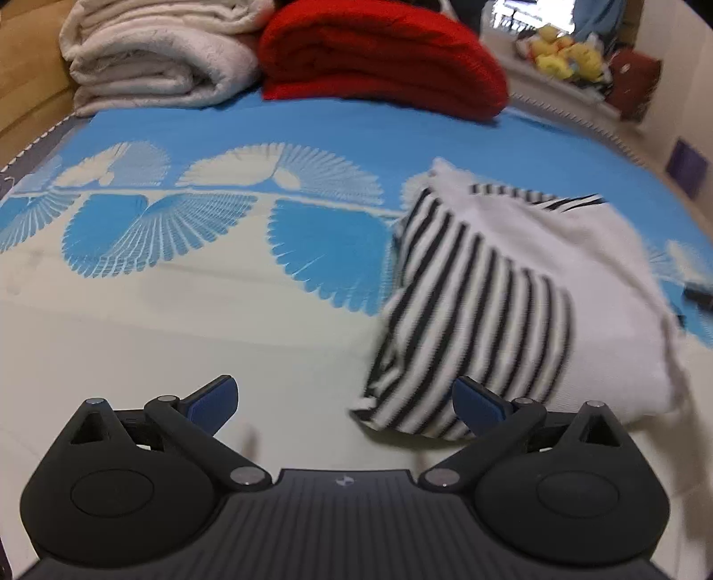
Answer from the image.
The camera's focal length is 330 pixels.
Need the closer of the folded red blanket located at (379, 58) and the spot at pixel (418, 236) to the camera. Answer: spot at pixel (418, 236)
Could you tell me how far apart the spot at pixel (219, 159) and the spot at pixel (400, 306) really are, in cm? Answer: 38.1
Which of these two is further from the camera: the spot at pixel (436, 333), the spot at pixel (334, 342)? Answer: spot at pixel (334, 342)
